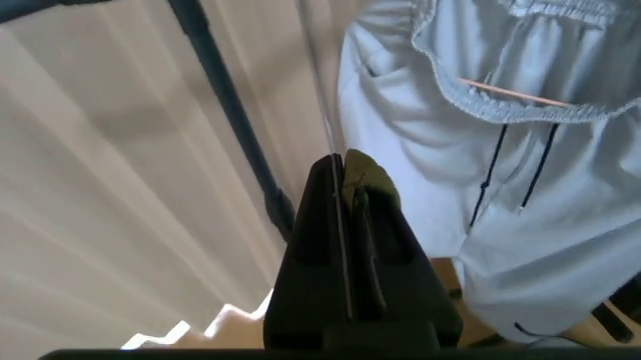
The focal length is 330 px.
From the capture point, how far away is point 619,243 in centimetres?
41.2

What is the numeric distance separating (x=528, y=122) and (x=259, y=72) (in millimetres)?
443

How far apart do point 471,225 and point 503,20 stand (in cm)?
31.0

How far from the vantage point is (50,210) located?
2.390ft

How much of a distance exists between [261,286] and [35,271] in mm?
651

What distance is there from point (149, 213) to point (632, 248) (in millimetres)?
904

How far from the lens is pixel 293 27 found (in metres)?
0.564

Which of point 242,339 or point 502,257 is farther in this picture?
point 242,339

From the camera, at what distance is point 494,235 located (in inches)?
20.05

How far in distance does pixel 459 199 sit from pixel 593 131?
21.3 centimetres

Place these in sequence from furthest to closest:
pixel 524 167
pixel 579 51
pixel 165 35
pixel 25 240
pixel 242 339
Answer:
pixel 242 339 → pixel 25 240 → pixel 165 35 → pixel 524 167 → pixel 579 51

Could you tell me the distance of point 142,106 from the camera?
1.993 feet

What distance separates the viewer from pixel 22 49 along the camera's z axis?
0.503m

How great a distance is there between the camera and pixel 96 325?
3.615 ft

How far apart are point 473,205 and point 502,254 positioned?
104 millimetres

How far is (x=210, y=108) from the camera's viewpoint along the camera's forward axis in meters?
0.632

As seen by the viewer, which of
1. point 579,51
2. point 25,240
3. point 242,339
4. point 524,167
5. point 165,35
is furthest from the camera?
point 242,339

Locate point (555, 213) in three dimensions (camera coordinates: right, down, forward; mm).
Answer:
(310, 40, 417)

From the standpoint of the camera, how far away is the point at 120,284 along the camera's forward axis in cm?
97.4

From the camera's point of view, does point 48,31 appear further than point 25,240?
No

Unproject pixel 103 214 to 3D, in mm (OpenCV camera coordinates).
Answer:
(-503, 75, 769)

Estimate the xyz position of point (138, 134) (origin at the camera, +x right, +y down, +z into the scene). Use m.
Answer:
(-0.353, -0.096, 0.645)

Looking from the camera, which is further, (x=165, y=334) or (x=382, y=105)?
(x=165, y=334)
